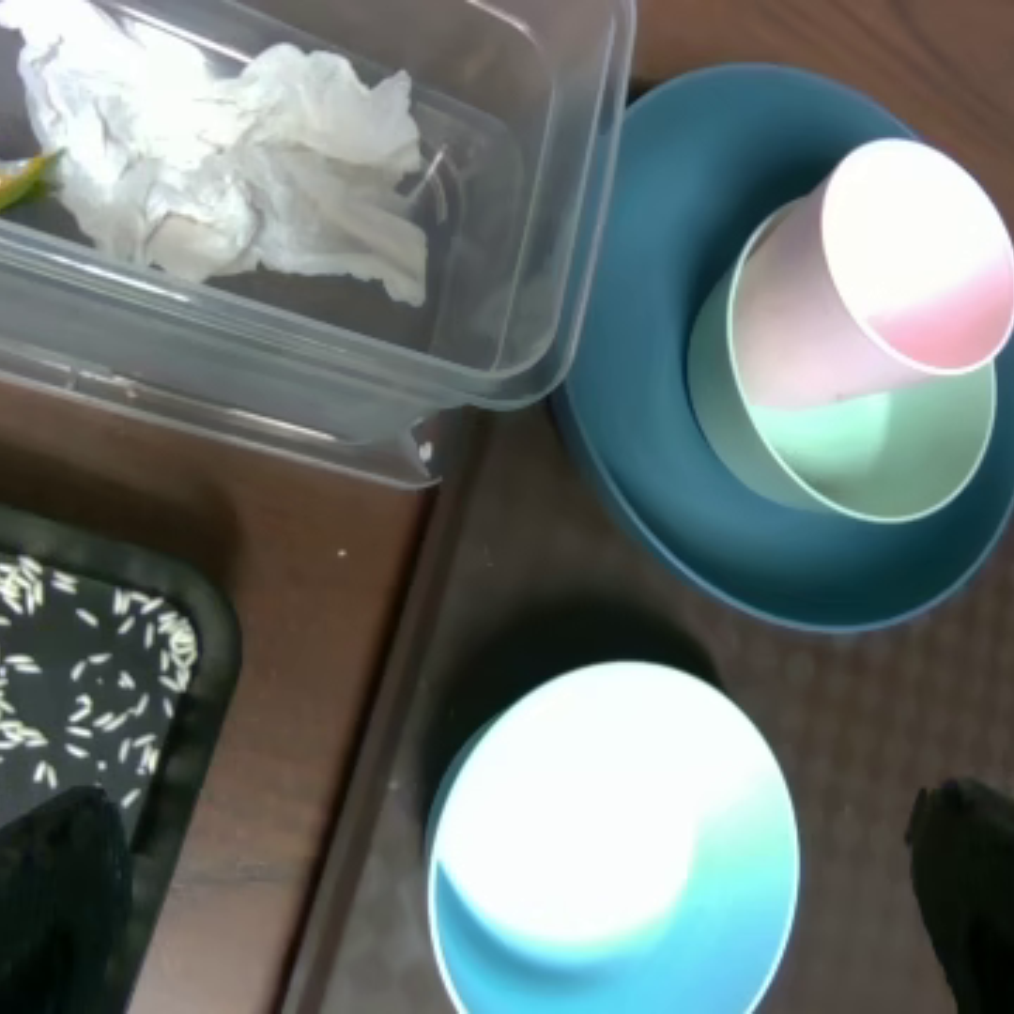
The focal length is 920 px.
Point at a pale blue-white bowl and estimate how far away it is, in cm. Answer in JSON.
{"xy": [615, 846], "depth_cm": 30.9}
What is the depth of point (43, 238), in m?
0.178
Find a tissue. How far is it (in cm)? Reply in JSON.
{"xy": [221, 173], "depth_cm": 26.5}
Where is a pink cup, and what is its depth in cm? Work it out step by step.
Position in the image: (880, 285)
Endpoints: (734, 300), (1006, 237)
Size in pixels = √((1006 − 734)² + (300 − 237)²) = 279 px
Physical size ≈ 9.1 cm
Depth = focal length × physical size ÷ size in pixels = 920 × 9.1 ÷ 279 = 30.0 cm
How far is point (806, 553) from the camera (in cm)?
34.5
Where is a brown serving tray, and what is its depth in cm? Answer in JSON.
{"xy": [922, 702], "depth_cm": 37.2}
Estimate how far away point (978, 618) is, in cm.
39.0
